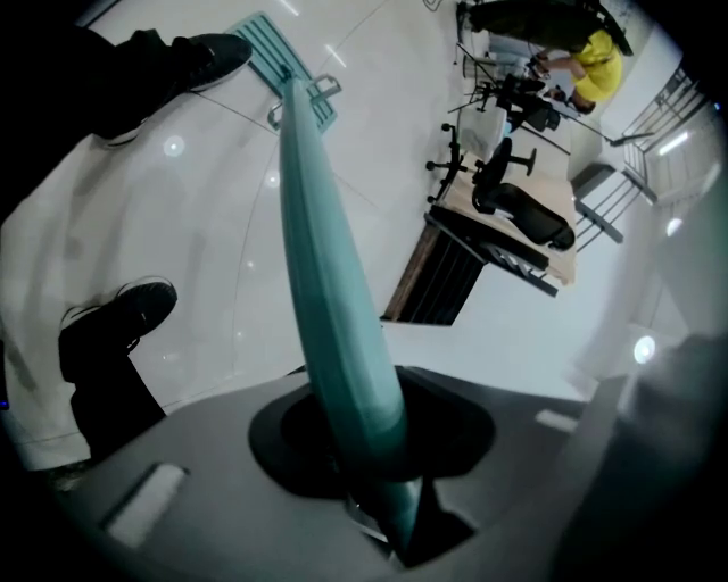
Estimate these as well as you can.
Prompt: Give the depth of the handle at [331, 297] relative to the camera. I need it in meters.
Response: Depth: 0.07 meters.

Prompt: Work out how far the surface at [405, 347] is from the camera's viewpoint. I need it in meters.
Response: Approximately 2.44 meters.

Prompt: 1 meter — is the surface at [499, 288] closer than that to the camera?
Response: No.

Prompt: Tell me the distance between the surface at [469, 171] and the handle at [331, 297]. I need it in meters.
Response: Around 1.64 meters.

